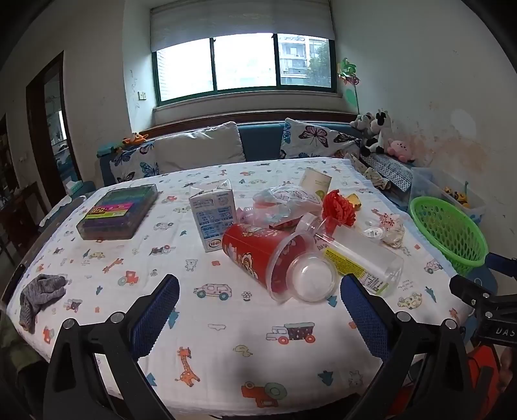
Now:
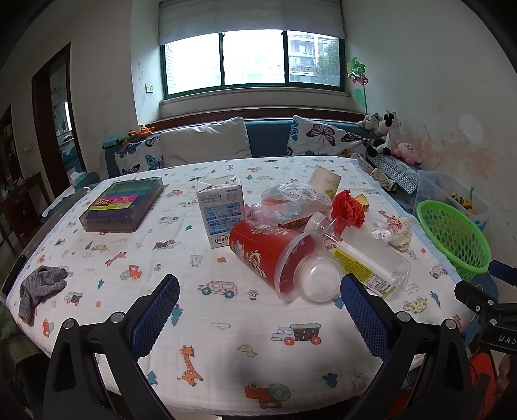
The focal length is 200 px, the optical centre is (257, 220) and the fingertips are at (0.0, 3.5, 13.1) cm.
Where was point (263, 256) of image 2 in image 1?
[255, 258]
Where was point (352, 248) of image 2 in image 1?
[343, 247]
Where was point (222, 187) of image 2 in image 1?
[213, 192]
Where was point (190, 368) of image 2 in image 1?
[188, 369]
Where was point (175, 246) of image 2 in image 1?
[170, 251]
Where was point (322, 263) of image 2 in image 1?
[314, 263]
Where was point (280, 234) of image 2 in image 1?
[271, 236]
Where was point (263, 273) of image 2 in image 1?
[255, 275]
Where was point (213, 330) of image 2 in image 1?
[209, 332]
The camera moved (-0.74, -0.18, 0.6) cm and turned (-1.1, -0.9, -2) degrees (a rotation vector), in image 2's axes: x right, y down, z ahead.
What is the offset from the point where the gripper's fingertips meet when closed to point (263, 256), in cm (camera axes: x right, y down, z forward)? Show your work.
Match in image 1: (255, 258)
Lens distortion: small
Without the rotation = (255, 258) rotated by (1.1, 0.9, 2) degrees = (257, 254)
Shift in x = 257 - 263 = -6 px, too small to triangulate
Depth ≈ 22.2 cm
Right of the camera ≈ 0.7 cm
Down from the camera ≈ 4.2 cm
Offset = (right, down, depth) - fingertips = (0.7, 4.2, 22.2) - (0.0, 3.5, 13.1) = (0.7, 0.7, 9.1) cm
Is that point where the fingertips would close? no
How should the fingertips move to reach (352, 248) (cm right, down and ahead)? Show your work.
Match in image 1: (343, 247)
Lens distortion: small
Without the rotation = (343, 247) rotated by (1.1, 0.9, 2) degrees = (346, 246)
Shift in x = 346 - 352 = -6 px, too small to triangulate
Depth ≈ 27.4 cm
Right of the camera ≈ 14.2 cm
Down from the camera ≈ 4.3 cm
Offset = (right, down, depth) - fingertips = (14.2, 4.3, 27.4) - (0.0, 3.5, 13.1) = (14.2, 0.8, 14.3) cm
Is that point where the fingertips would close? no
